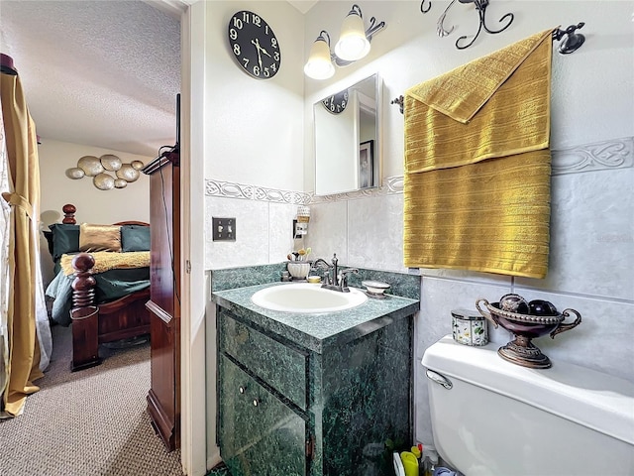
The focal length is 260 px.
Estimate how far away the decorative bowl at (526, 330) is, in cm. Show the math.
Edges: (476, 299), (579, 324)
True span ≈ 28.8 cm
Span in pixels = √((579 - 476)² + (324 - 299)²) = 106 px
Distance = focal length × true span / span in pixels = 260 × 28.8 / 106 = 70.6 cm
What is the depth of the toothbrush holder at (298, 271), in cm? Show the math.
Edges: (287, 268), (310, 268)
True span ≈ 12.2 cm
Span in pixels = 310 - 287 = 23 px
Distance = focal length × true span / span in pixels = 260 × 12.2 / 23 = 137.9 cm
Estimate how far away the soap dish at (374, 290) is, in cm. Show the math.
Edges: (361, 283), (389, 289)
True span ≈ 12.1 cm
Span in pixels = √((389 - 361)² + (289 - 283)²) = 29 px
Distance = focal length × true span / span in pixels = 260 × 12.1 / 29 = 108.5 cm
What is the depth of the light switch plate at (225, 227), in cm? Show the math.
Edges: (223, 217), (223, 241)
True span ≈ 11.0 cm
Span in pixels = 241 - 217 = 24 px
Distance = focal length × true span / span in pixels = 260 × 11.0 / 24 = 119.2 cm
